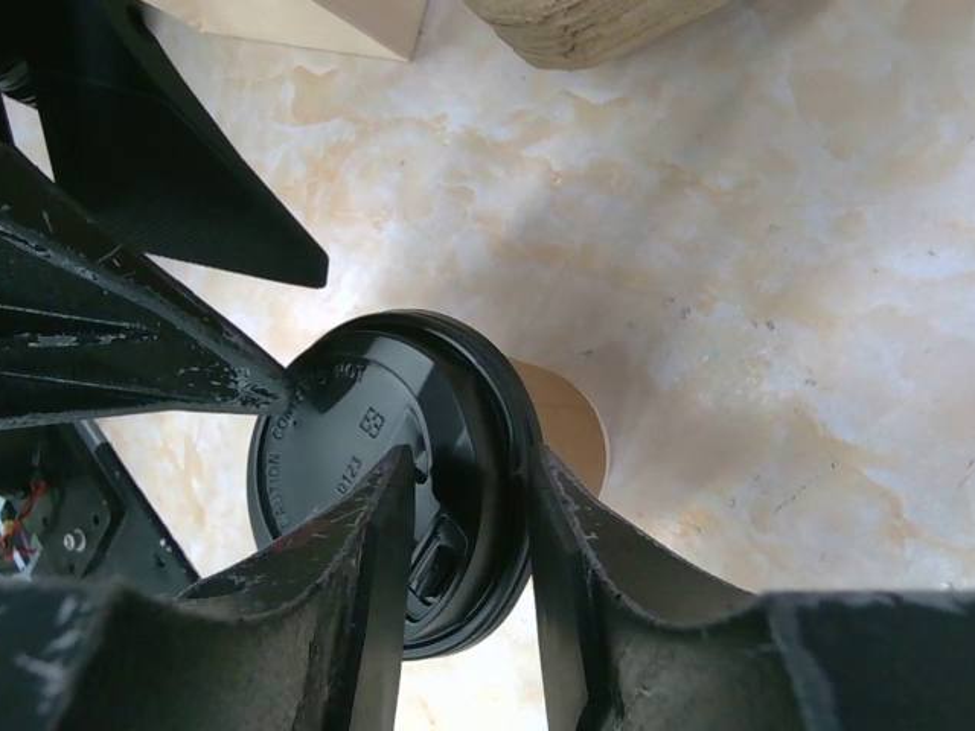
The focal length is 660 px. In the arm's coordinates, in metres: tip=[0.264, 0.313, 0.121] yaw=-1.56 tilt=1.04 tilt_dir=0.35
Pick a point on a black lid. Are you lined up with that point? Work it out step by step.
Black lid: pixel (401, 381)
Spot straight below the gripper: (471, 460)
Offset right in the image ≈ -0.017 m
Offset up in the image ≈ 0.018 m
Image right, in the arm's axes = (cos(yaw), sin(yaw)) = (cos(-1.56), sin(-1.56)) = (0.011, -1.000)
Image up, in the arm's axes = (-sin(yaw), cos(yaw)) = (1.000, 0.011)
Move = offset right × image right + offset up × image up = -0.017 × (0.011, -1.000) + 0.018 × (1.000, 0.011) = (0.018, 0.017) m
New position = tip + move = (0.264, 0.313) + (0.018, 0.017) = (0.282, 0.330) m
Distance to move = √(0.018² + 0.017²) = 0.025 m
Lined up (within 0.02 m)? 0.025 ≥ 0.02, so no
